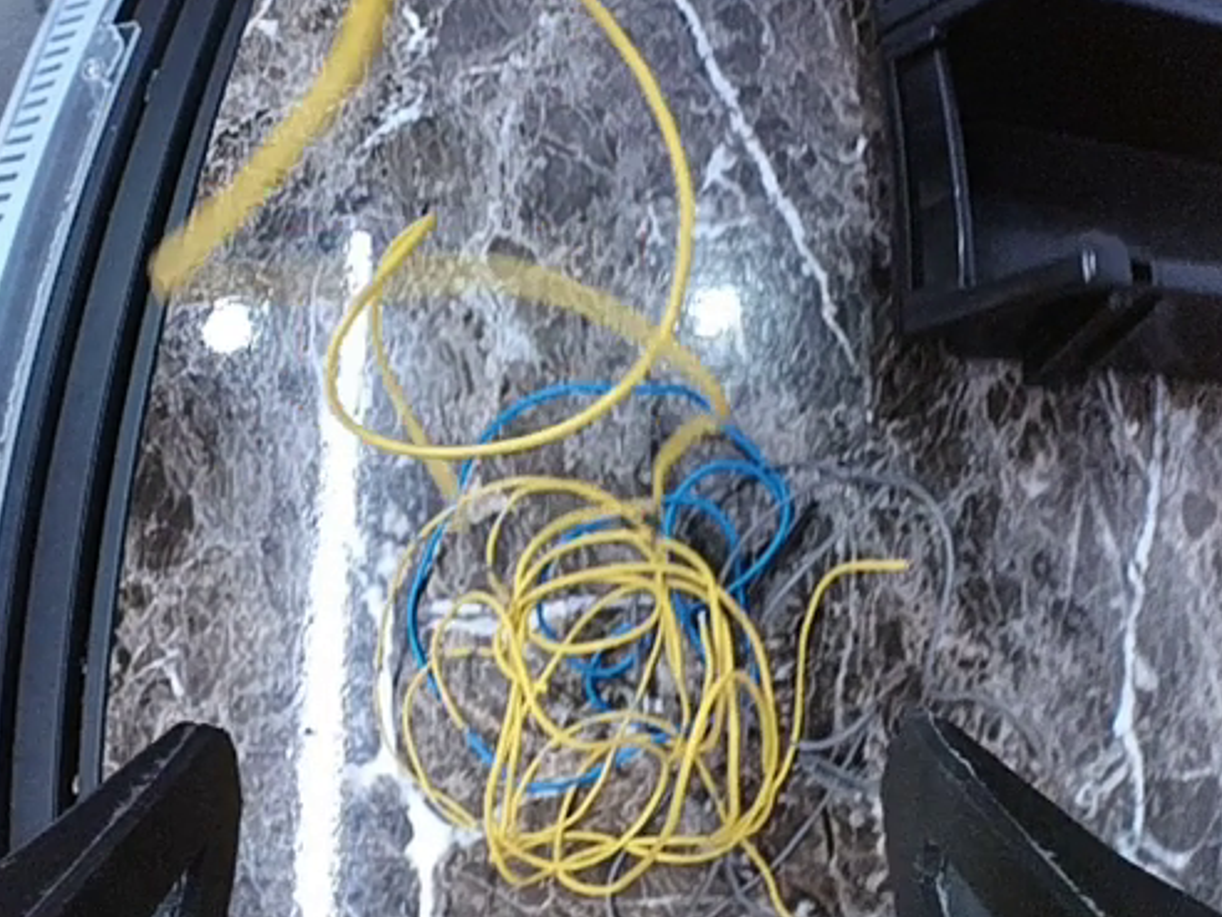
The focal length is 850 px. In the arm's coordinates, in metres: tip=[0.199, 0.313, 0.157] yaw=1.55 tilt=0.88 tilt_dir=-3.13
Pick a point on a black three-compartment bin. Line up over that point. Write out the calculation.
Black three-compartment bin: at (1136, 172)
Where the gripper would land: (585, 745)
Gap right in the image: about 0.224 m
Gap up in the image: about 0.190 m
Image right, in the arm's axes = (cos(yaw), sin(yaw)) = (cos(1.55), sin(1.55)) = (0.021, 1.000)
Image up, in the arm's axes = (-sin(yaw), cos(yaw)) = (-1.000, 0.021)
Move = gap right * image right + gap up * image up = 0.224 * (0.021, 1.000) + 0.190 * (-1.000, 0.021) = (-0.185, 0.228) m
New position = tip + move = (0.199, 0.313) + (-0.185, 0.228) = (0.014, 0.541) m
Distance to move = sqrt((-0.185)^2 + 0.228^2) = 0.294 m
Lined up already (within 0.02 m)? 0.294 >= 0.02, so no
